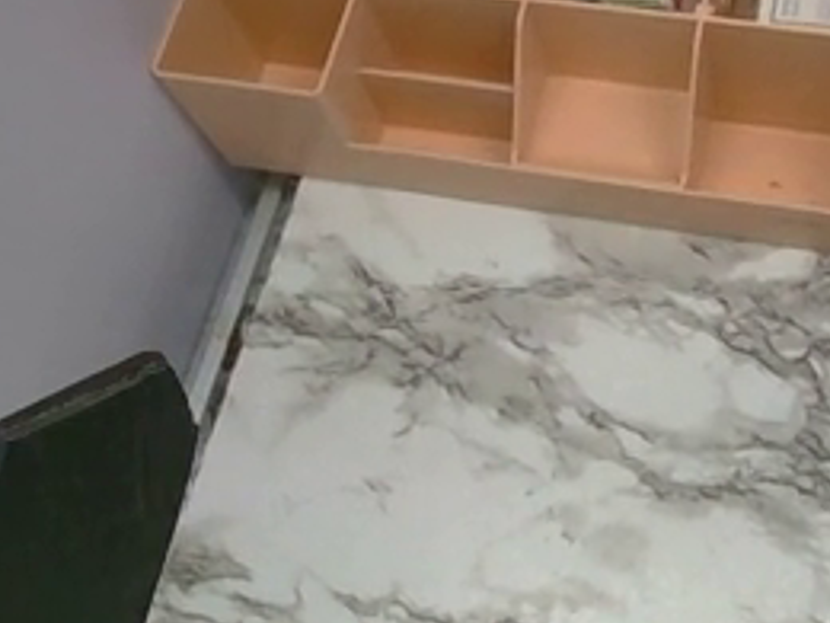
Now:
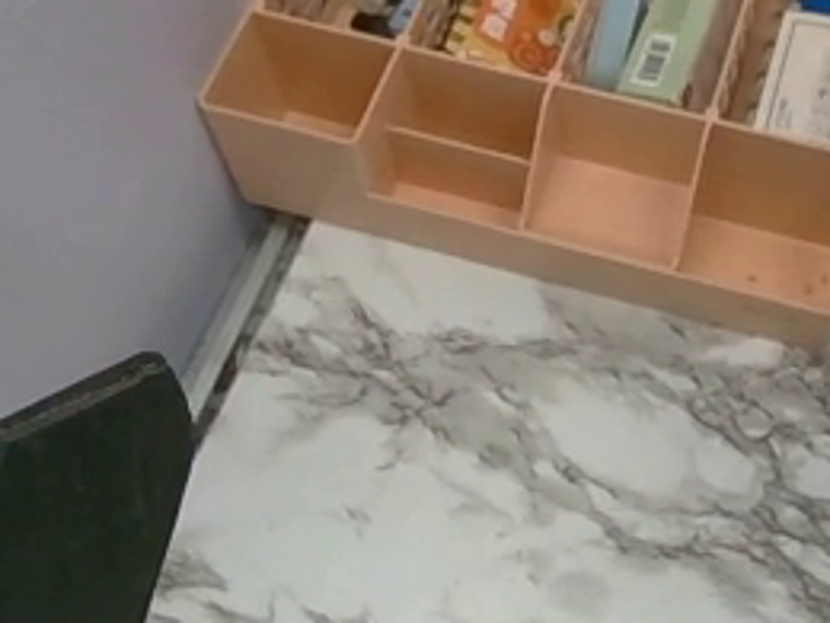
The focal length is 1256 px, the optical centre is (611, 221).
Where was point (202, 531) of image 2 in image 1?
[219, 520]
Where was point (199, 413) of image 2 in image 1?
[207, 396]
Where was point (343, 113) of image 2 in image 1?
[315, 60]
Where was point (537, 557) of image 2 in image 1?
[570, 512]
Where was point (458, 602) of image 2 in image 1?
[490, 568]
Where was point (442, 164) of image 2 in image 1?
[424, 102]
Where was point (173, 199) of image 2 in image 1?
[143, 177]
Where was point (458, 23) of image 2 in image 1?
out of view
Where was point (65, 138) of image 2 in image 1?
out of view
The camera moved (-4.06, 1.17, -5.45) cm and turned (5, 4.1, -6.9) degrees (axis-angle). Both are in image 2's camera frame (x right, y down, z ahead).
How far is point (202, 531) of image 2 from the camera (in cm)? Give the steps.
In image 1: (219, 520)
Lens distortion: small
Corrected for the turn = (219, 520) rotated by (-5, -4.1, 6.9) degrees = (65, 590)
Parallax in x = 65 − 202 = -137 px
Pixels from centre = 65 − 611 = -546 px
Depth = (focal length × move right − pixels from centre × move ahead) ÷ parallax = (1256 × (-4.06) − (-546) × (-5.45)) ÷ (-137) = (-5099.36 − 2975.7) ÷ (-137) = -8075.06 ÷ (-137) = 58.9 cm
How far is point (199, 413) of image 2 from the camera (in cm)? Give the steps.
In image 1: (207, 396)
Lens distortion: small
Corrected for the turn = (207, 396) rotated by (-5, -4.1, 6.9) degrees = (73, 458)
Parallax in x = 73 − 199 = -126 px
Pixels from centre = 73 − 611 = -538 px
Depth = (focal length × move right − pixels from centre × move ahead) ÷ parallax = (1256 × (-4.06) − (-538) × (-5.45)) ÷ (-126) = (-5099.36 − 2932.1) ÷ (-126) = -8031.46 ÷ (-126) = 63.7 cm
